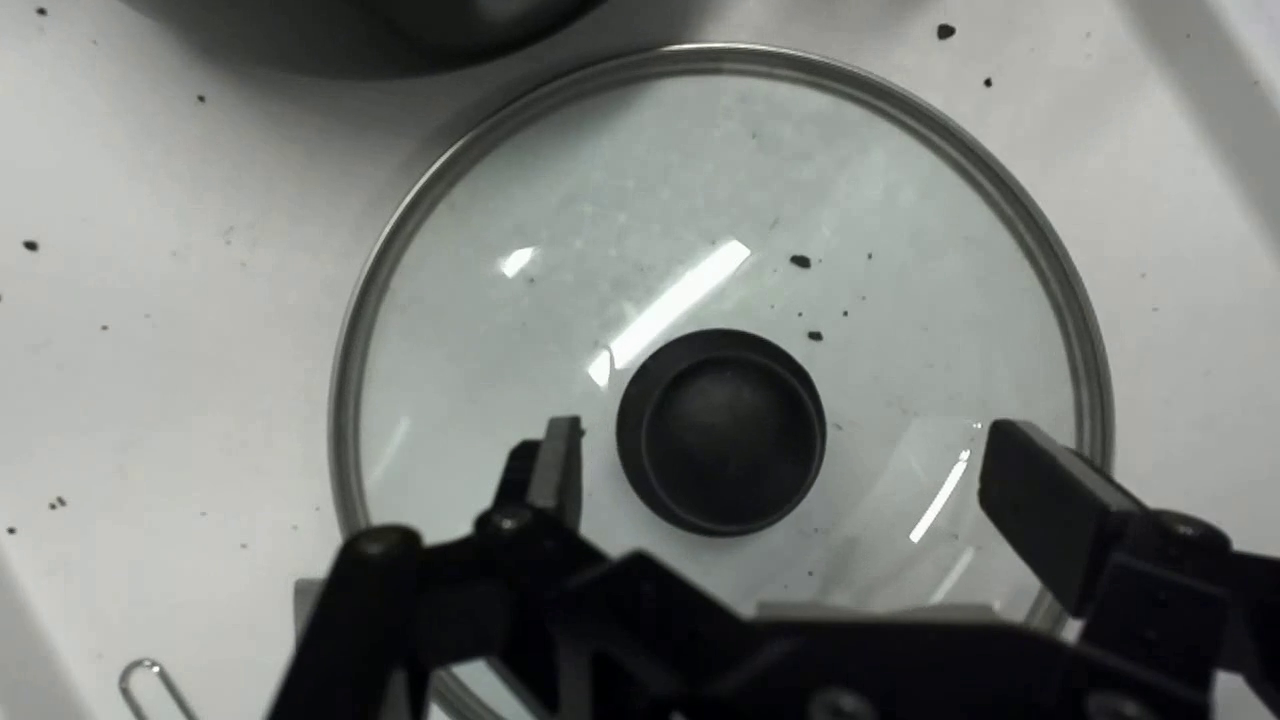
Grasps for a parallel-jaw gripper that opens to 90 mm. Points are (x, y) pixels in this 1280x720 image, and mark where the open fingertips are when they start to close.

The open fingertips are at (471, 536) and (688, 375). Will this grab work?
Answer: No

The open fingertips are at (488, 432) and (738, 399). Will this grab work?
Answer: No

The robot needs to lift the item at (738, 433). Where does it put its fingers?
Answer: [[607, 508], [820, 338]]

